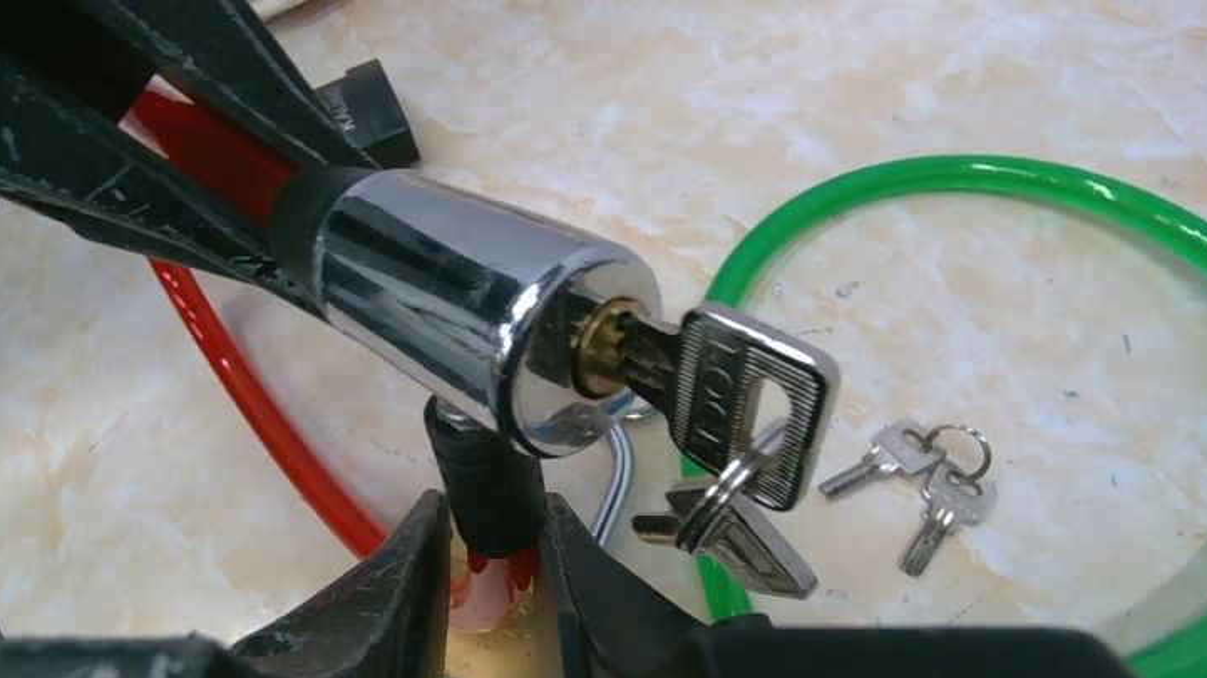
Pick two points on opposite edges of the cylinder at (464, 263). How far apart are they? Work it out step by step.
Real size ≈ 2.3 cm
Endpoints: (422, 384), (488, 199)
Size in pixels = √((488 − 422)² + (384 − 199)²) = 196 px
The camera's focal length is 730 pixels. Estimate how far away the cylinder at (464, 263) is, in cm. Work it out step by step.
Depth = focal length × real size ÷ size in pixels = 730 × 2.3 ÷ 196 = 8.6 cm
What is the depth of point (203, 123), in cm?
11.9
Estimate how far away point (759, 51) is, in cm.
34.2
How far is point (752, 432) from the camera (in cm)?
7.0
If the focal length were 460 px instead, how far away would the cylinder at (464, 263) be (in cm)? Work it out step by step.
Depth = focal length × real size ÷ size in pixels = 460 × 2.3 ÷ 196 = 5.4 cm
